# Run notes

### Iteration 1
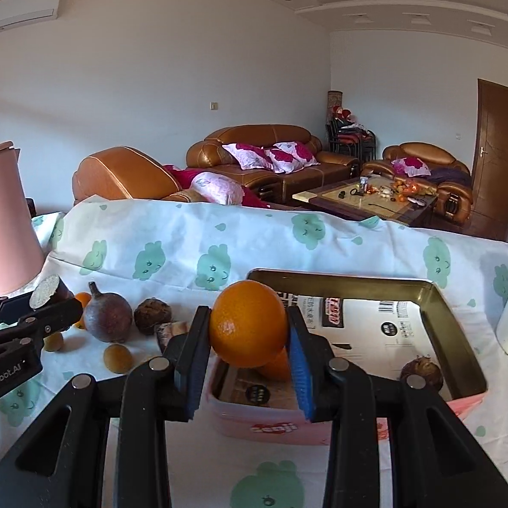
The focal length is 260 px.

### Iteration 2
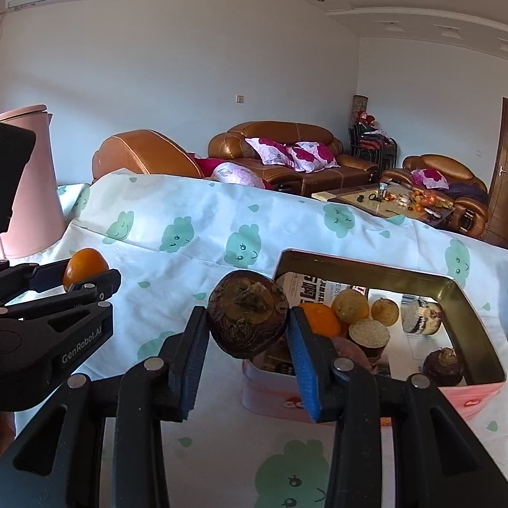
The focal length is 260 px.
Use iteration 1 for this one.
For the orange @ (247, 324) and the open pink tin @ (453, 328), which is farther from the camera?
The open pink tin is farther.

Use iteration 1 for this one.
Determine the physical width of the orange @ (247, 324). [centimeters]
I'd estimate 3.3 centimeters.

